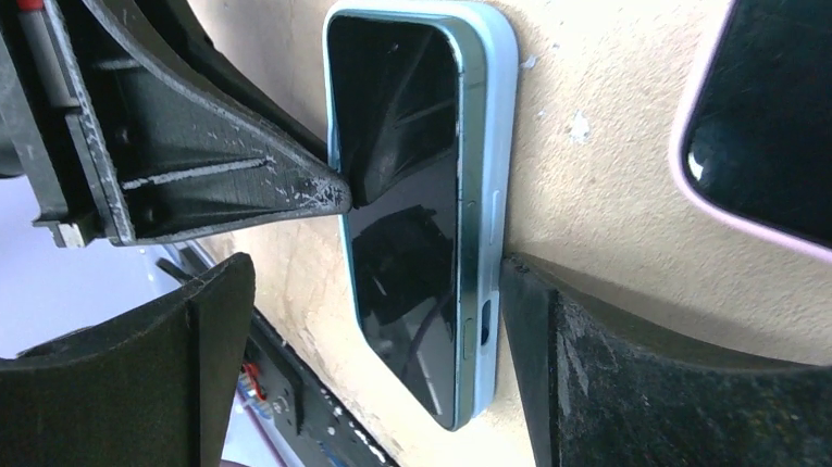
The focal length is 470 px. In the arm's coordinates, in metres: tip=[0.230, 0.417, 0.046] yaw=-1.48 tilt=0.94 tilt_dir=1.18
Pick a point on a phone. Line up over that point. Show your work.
Phone: pixel (419, 53)
Going straight down, the gripper lands at: (411, 245)
Error right in the image ~ 0.003 m
Error up in the image ~ 0.062 m
Image right, in the arm's axes = (cos(yaw), sin(yaw)) = (cos(-1.48), sin(-1.48)) = (0.091, -0.996)
Image up, in the arm's axes = (-sin(yaw), cos(yaw)) = (0.996, 0.091)
Move = error right * image right + error up * image up = 0.003 * (0.091, -0.996) + 0.062 * (0.996, 0.091) = (0.062, 0.003) m
Target = tip + move = (0.230, 0.417) + (0.062, 0.003) = (0.292, 0.420) m
Length of the move = sqrt(0.062**2 + 0.003**2) = 0.062 m
Lined up to begin with (within 0.02 m)? 0.062 >= 0.02, so no
